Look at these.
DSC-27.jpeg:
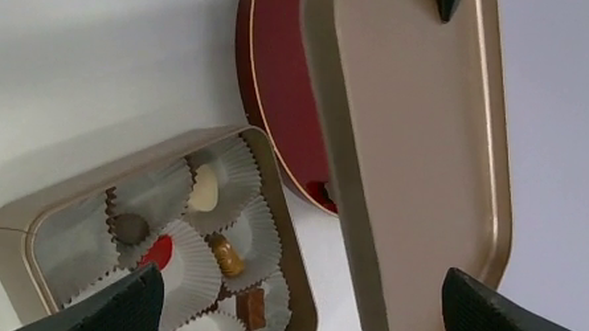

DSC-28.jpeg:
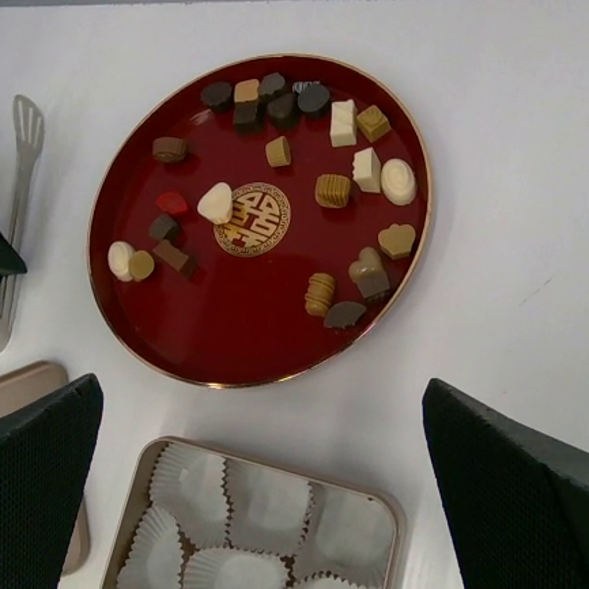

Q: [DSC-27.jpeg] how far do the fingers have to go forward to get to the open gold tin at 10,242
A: Approx. 0.073 m.
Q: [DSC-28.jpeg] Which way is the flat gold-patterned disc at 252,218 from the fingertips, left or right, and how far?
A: Left: 0.014 m.
